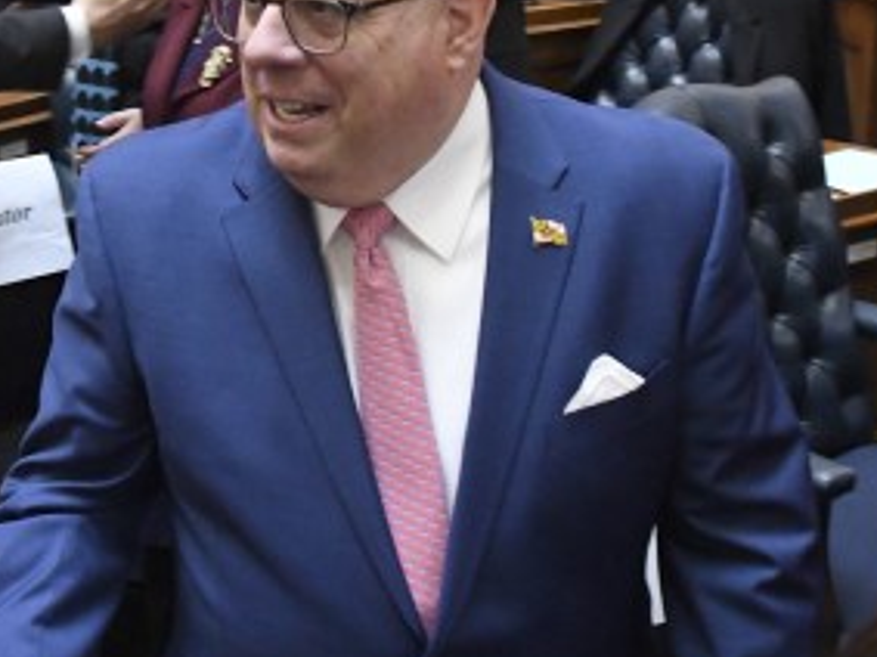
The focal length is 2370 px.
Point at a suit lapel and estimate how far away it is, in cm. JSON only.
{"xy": [509, 323], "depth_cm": 167.1}
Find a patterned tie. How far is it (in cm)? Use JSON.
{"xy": [398, 413], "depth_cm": 169.2}
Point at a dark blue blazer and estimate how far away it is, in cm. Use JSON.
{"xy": [308, 577], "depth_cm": 166.9}
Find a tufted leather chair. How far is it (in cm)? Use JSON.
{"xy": [816, 320], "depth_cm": 280.2}
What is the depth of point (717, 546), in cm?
173.8
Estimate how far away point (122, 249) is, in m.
1.735
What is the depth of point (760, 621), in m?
1.718
